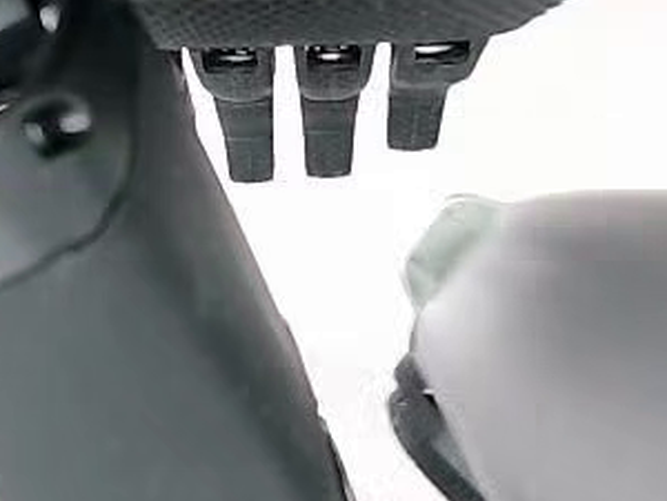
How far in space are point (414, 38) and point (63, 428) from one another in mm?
67

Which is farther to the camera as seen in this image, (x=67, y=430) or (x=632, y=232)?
(x=632, y=232)

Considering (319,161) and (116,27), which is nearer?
(116,27)

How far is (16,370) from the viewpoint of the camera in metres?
0.057

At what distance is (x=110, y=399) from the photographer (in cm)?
6.1

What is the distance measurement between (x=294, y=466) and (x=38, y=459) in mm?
28

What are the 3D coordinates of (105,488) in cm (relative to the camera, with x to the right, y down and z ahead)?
(-2.3, 2.4, 6.5)

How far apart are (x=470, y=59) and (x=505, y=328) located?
49 mm

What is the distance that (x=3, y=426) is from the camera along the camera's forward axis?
5.9 cm

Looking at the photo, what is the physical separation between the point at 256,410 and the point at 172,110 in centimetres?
3.2

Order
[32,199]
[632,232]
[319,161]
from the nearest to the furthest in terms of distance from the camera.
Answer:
[32,199]
[632,232]
[319,161]

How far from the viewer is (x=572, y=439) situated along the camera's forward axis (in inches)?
3.97

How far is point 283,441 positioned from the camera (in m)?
0.074

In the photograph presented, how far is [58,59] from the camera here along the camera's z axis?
5.1 centimetres

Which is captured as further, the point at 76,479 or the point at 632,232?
the point at 632,232

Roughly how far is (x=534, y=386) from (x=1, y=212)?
0.283ft

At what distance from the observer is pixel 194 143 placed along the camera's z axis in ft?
0.216

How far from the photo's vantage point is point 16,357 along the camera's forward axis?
5.6 cm

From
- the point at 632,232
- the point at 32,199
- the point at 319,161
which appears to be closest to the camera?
the point at 32,199

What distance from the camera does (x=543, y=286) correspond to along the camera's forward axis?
118 mm

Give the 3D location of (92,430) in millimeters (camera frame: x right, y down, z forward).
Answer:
(-23, 17, 62)

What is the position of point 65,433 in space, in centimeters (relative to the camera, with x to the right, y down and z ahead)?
(-2.6, 1.7, 6.1)
